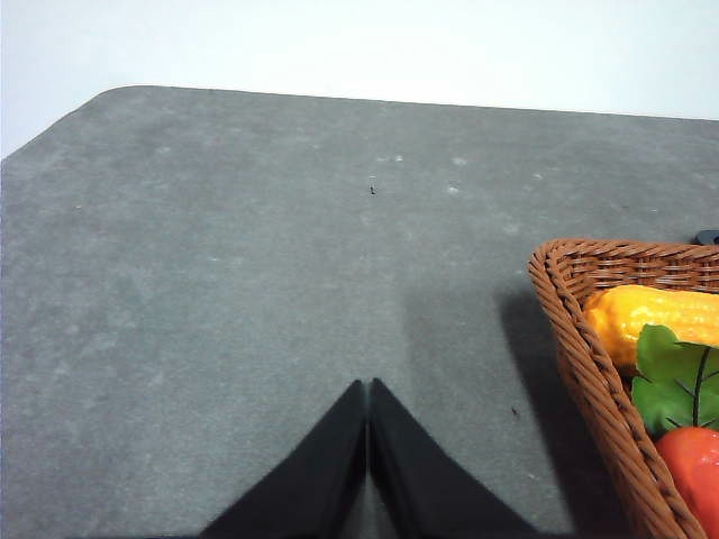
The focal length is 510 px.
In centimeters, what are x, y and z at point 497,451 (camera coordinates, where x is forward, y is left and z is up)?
(25.3, -6.1, -9.0)

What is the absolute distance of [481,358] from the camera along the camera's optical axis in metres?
0.307

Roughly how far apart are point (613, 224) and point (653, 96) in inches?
15.28

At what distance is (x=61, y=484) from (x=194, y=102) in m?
0.554

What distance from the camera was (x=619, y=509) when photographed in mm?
231

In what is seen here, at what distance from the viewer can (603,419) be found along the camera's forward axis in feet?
0.644

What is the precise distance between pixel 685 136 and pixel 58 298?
74.3cm

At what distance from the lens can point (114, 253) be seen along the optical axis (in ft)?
1.211

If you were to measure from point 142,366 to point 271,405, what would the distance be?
78 mm

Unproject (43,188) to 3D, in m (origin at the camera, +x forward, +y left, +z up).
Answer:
(0.443, 0.285, 0.070)

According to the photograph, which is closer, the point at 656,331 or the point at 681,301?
the point at 656,331

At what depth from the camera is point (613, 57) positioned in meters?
0.702

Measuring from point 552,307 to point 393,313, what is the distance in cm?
11.6

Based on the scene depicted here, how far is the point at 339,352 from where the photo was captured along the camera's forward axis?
0.994ft

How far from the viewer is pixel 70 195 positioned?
434mm

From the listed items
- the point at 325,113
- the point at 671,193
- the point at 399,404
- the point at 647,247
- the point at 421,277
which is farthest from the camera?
the point at 325,113

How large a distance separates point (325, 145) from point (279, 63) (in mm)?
201

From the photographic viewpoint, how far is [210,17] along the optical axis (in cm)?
66.0

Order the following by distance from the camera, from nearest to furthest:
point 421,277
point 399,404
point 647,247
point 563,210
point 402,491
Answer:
point 402,491, point 399,404, point 647,247, point 421,277, point 563,210

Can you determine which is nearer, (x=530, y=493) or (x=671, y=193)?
(x=530, y=493)

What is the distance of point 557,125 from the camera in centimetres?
69.0

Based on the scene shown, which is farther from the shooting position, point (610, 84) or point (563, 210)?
point (610, 84)

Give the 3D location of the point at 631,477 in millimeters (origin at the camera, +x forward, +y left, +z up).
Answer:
(175, -88, -71)
